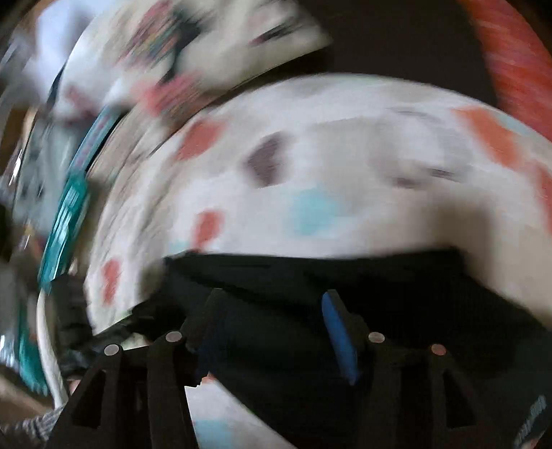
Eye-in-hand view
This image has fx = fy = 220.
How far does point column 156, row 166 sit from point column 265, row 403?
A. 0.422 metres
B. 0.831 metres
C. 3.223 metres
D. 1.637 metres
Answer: A.
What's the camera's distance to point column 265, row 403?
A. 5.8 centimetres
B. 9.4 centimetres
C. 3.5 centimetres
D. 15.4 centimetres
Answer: D.
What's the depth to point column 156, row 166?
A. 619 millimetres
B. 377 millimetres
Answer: B.
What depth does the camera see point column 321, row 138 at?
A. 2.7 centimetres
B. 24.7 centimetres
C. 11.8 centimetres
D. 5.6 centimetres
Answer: B.
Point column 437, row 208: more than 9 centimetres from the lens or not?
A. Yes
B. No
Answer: A.
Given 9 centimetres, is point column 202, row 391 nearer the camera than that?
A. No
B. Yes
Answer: A.
